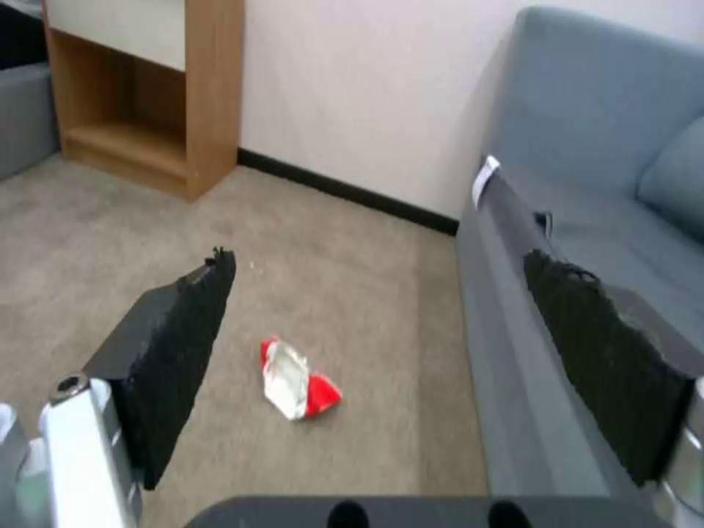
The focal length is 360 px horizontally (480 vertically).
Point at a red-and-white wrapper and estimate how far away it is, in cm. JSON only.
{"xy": [301, 393], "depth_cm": 59.8}
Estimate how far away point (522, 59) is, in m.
0.96
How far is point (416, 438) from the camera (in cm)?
63.6
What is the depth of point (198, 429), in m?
0.55
